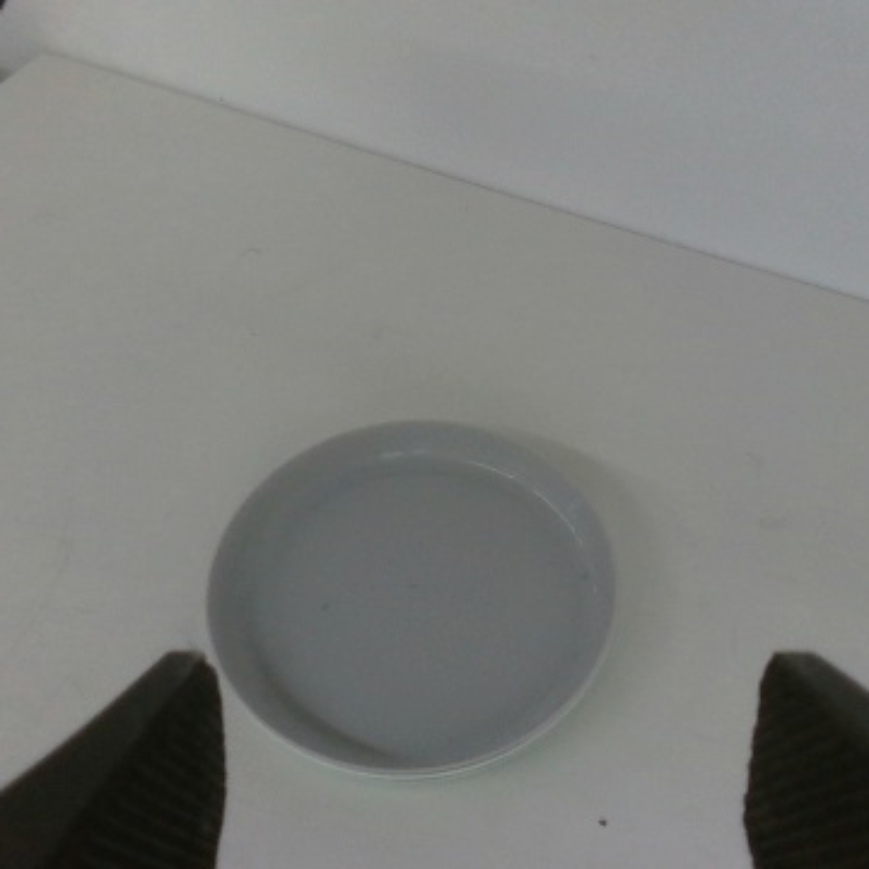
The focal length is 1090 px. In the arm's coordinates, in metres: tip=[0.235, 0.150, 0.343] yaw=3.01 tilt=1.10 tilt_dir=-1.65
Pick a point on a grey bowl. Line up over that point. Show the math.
Grey bowl: at (413, 587)
Where the gripper would land: below the image
Offset right in the image ≈ -0.049 m
Offset up in the image ≈ 0.240 m
Image right, in the arm's axes = (cos(yaw), sin(yaw)) = (cos(3.01), sin(3.01)) = (-0.991, 0.131)
Image up, in the arm's axes = (-sin(yaw), cos(yaw)) = (-0.131, -0.991)
Move = offset right × image right + offset up × image up = -0.049 × (-0.991, 0.131) + 0.240 × (-0.131, -0.991) = (0.017, -0.244) m
New position = tip + move = (0.235, 0.150) + (0.017, -0.244) = (0.252, -0.094) m
Length of the move = √(0.017² + (-0.244)²) = 0.245 m
Lined up to begin with (within 0.02 m)? 0.245 ≥ 0.02, so no
